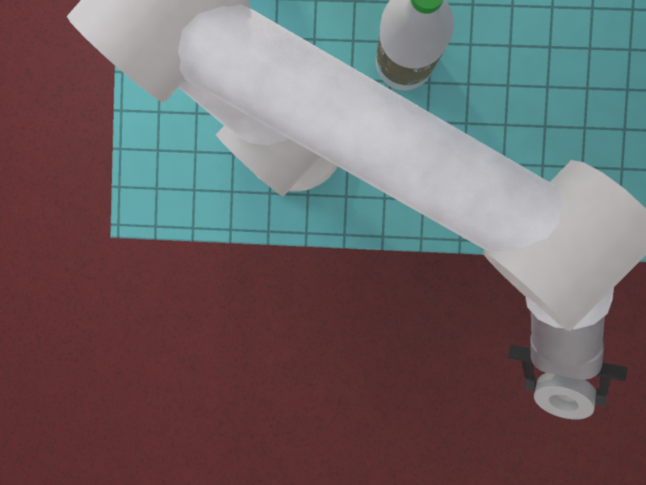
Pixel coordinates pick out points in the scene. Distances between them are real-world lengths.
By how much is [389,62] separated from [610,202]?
320mm

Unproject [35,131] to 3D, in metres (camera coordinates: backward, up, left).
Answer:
(-1.595, 0.253, 0.656)

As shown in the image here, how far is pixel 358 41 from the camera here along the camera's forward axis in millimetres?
915

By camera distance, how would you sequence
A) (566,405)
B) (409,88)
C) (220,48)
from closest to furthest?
(220,48) < (566,405) < (409,88)

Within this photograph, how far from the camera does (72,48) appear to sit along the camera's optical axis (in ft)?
5.184

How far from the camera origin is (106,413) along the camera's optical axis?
1.624 metres

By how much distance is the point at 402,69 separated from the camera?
30.89 inches

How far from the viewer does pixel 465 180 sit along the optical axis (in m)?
0.570

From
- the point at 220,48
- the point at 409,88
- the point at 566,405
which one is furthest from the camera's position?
the point at 409,88

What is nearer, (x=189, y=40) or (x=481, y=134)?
(x=189, y=40)

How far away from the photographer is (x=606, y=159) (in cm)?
90.9

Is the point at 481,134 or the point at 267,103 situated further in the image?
the point at 481,134

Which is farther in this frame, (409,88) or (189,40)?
(409,88)

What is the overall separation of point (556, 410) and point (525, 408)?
0.819m

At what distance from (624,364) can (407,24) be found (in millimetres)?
1163

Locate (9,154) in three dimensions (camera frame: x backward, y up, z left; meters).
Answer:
(-1.600, 0.200, 0.717)

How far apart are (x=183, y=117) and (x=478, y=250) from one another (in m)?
0.428

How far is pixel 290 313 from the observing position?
62.61 inches

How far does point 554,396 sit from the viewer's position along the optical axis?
80.4 centimetres

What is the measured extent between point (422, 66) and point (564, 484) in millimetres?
1186

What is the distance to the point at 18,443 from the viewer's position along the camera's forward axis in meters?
1.638

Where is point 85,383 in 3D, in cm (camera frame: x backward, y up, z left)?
(-162.2, -32.6, 54.9)

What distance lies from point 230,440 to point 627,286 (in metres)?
0.960
